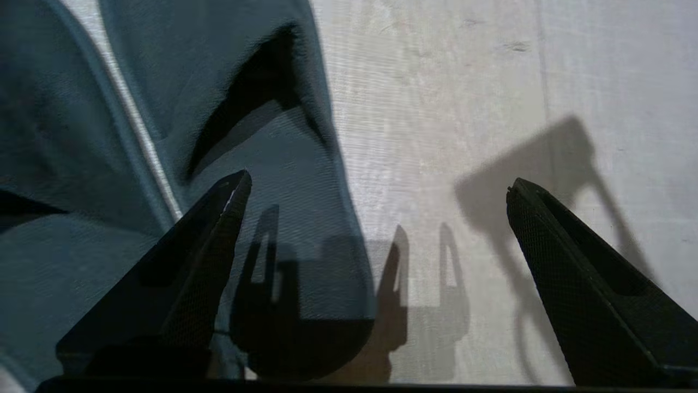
* **more distant of pixel (596, 140) / pixel (434, 121):** pixel (596, 140)
* **pixel (167, 148) depth estimate (mm):** 177
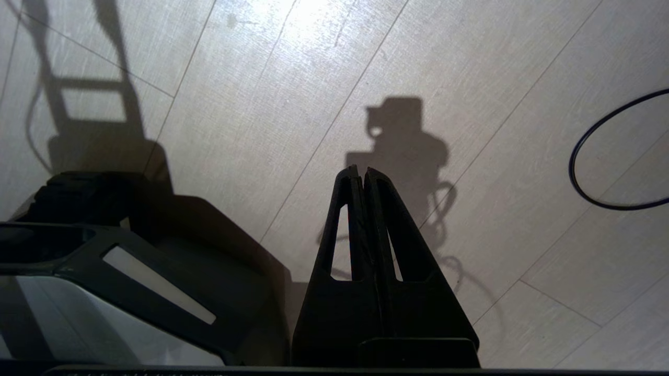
* **pixel (345, 107) depth estimate (mm):** 456
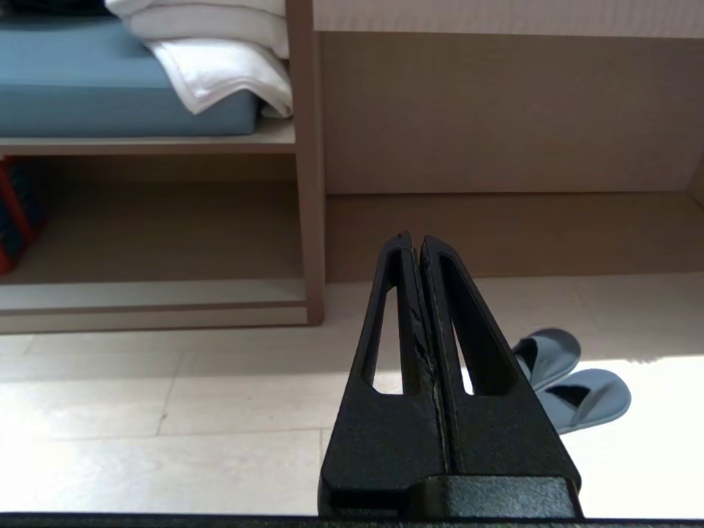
* **pixel (149, 210) depth estimate (mm):** 1226
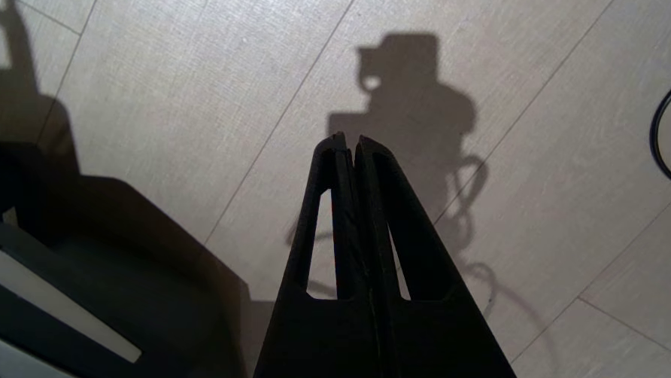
* **pixel (168, 309) depth estimate (mm):** 435
